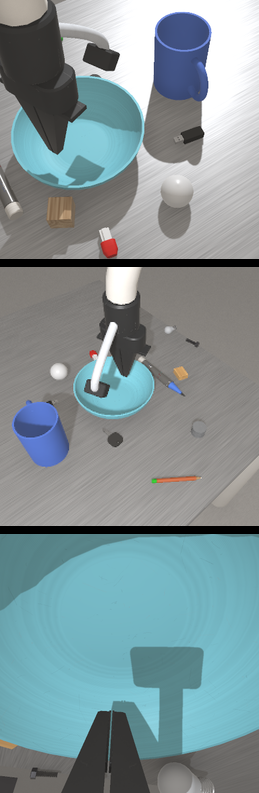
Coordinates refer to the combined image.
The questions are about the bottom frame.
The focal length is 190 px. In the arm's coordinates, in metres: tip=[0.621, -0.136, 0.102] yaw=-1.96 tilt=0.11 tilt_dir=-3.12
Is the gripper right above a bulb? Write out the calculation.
Bulb: pixel (182, 780)
Going straight down, the gripper lands at: (111, 672)
Offset right in the image ~ 0.090 m
Offset up in the image ~ -0.162 m
Image right, in the arm's axes = (cos(yaw), sin(yaw)) = (cos(-1.96), sin(-1.96)) = (-0.379, -0.925)
Image up, in the arm's axes = (-sin(yaw), cos(yaw)) = (0.925, -0.379)
Move = offset right * image right + offset up * image up = 0.090 * (-0.379, -0.925) + (-0.162) * (0.925, -0.379) = (-0.184, -0.022) m
Target = tip + move = (0.621, -0.136) + (-0.184, -0.022) = (0.437, -0.158) m
Distance to move = sqrt((-0.184)**2 + (-0.022)**2) = 0.185 m
Lined up (within 0.02 m)? 0.185 >= 0.02, so no
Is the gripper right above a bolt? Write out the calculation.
Bolt: pixel (41, 773)
Going straight down, the gripper lands at: (111, 672)
Offset right in the image ~ -0.089 m
Offset up in the image ~ -0.206 m
Image right, in the arm's axes = (cos(yaw), sin(yaw)) = (cos(-1.96), sin(-1.96)) = (-0.379, -0.925)
Image up, in the arm's axes = (-sin(yaw), cos(yaw)) = (0.925, -0.379)
Move = offset right * image right + offset up * image up = -0.089 * (-0.379, -0.925) + (-0.206) * (0.925, -0.379) = (-0.157, 0.160) m
Target = tip + move = (0.621, -0.136) + (-0.157, 0.160) = (0.464, 0.024) m
Distance to move = sqrt((-0.157)**2 + 0.160**2) = 0.224 m
Lined up (within 0.02 m)? 0.224 >= 0.02, so no
